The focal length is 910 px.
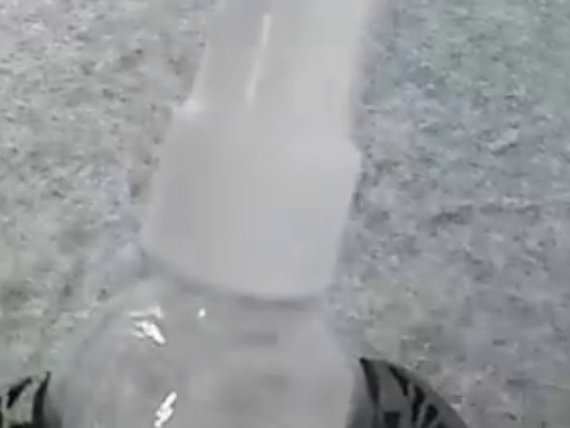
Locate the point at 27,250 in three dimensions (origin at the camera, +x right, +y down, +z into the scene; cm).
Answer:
(-7.4, 1.1, 26.0)

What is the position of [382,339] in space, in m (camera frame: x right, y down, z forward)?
(0.027, 0.035, 0.254)

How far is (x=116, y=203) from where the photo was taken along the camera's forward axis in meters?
0.27

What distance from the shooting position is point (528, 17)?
38.8cm

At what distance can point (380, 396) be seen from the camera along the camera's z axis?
12.2 cm

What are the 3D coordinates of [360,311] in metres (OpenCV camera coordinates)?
(0.021, 0.028, 0.260)

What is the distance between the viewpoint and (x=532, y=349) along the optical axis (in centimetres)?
25.8

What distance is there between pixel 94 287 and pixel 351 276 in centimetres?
7.4

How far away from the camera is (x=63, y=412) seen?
4.90 inches

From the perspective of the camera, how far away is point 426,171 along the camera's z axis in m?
0.30

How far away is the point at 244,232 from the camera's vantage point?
0.13 meters

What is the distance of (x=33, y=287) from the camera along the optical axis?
25.3 cm

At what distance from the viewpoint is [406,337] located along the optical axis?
0.26 meters
